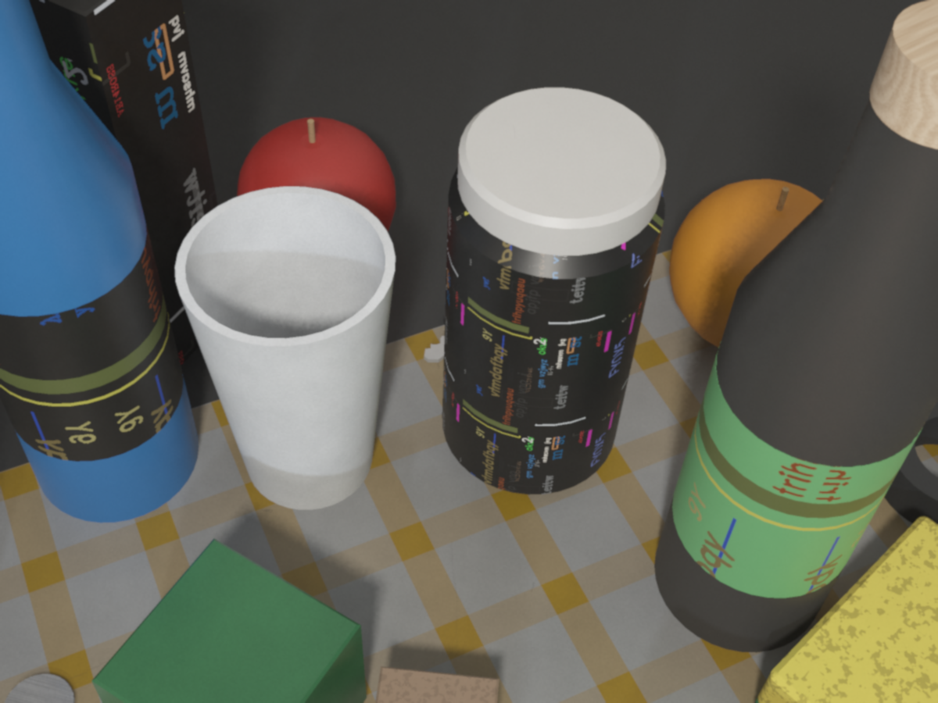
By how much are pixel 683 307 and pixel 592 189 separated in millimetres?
141

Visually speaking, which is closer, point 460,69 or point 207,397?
point 207,397

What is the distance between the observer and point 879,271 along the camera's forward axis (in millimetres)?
287

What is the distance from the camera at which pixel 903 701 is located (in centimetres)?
37.5

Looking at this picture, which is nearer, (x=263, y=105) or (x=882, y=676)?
(x=882, y=676)

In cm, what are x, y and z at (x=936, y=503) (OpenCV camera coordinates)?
(16.8, 5.5, 43.5)

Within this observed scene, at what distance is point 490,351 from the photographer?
38.9 centimetres

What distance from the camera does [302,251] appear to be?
1.354 ft

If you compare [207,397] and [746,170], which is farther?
[746,170]

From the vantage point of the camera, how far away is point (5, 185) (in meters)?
0.320

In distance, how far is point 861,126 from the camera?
274 millimetres

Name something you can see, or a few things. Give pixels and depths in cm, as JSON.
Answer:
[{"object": "jar", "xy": [546, 283], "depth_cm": 35.5}, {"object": "cup", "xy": [289, 292], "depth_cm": 42.6}]

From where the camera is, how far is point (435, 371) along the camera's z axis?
1.598 feet

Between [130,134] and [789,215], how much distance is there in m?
0.240

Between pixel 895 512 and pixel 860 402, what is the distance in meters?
0.166

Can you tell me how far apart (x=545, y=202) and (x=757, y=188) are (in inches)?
6.04

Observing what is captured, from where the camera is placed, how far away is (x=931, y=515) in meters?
0.441

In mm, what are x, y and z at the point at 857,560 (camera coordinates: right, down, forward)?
(141, 76, 439)
